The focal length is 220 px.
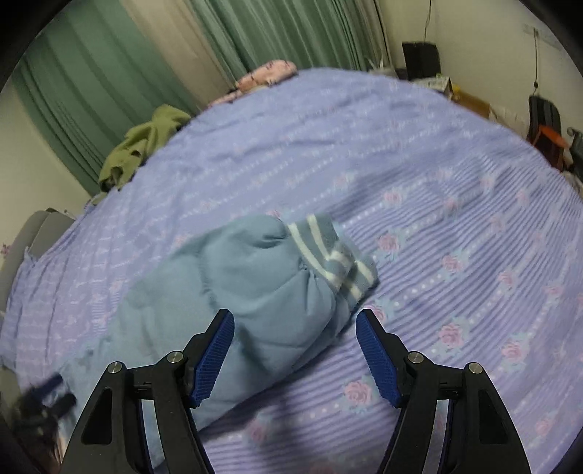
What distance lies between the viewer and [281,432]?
0.129m

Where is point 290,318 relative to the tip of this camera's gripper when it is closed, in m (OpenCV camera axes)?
(-0.004, 0.004, 0.001)

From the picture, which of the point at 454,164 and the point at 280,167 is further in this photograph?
the point at 280,167

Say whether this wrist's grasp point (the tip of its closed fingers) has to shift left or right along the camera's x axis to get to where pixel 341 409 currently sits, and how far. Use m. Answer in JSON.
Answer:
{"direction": "right", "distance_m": 0.032}

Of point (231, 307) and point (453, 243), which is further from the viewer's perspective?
point (453, 243)

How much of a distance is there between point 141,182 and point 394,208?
66.2 centimetres

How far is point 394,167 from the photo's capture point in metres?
0.250

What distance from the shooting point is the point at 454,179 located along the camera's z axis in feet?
0.698

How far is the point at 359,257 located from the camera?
0.565 feet

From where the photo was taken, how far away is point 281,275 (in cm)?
14.0

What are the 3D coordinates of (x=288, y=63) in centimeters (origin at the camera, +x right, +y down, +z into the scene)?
(-3.1, -87.8, 78.3)

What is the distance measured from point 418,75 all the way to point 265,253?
88.64 inches

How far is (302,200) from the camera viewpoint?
256mm

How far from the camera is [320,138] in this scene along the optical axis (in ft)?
1.089

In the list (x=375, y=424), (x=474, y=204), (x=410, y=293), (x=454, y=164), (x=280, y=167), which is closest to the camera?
(x=375, y=424)

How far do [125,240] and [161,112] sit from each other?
2.710 feet

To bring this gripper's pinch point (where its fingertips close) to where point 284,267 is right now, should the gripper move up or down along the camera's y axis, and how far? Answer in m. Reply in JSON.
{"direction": "up", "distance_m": 0.026}

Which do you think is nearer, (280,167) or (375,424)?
(375,424)

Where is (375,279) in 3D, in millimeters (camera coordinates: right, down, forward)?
(65, 24, 176)

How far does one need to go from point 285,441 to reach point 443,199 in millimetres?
273

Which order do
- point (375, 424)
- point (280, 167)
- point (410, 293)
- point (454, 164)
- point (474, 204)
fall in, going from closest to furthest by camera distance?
point (375, 424) → point (410, 293) → point (474, 204) → point (454, 164) → point (280, 167)

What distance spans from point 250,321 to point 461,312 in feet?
0.524

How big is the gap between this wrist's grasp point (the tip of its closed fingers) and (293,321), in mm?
6

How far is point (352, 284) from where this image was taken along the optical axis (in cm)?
16.6

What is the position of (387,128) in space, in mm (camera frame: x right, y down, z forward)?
(154, -203, 312)

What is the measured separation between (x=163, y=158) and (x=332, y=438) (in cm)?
81.8

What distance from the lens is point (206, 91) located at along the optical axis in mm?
1363
